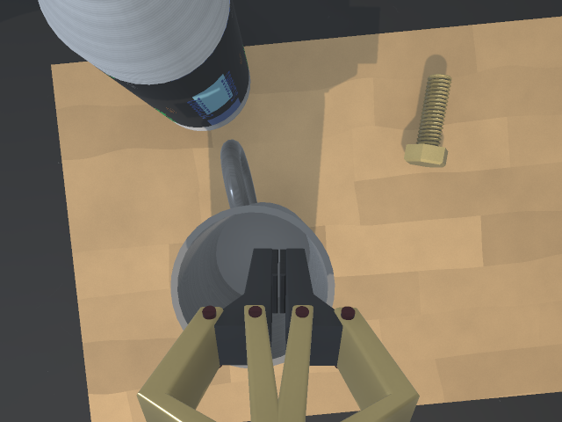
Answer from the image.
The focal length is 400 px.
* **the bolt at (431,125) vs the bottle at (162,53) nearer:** the bottle
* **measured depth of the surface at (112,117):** 0.282 m
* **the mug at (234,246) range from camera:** 0.281 m
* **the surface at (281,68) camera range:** 0.281 m
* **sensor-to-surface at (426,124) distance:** 0.267 m
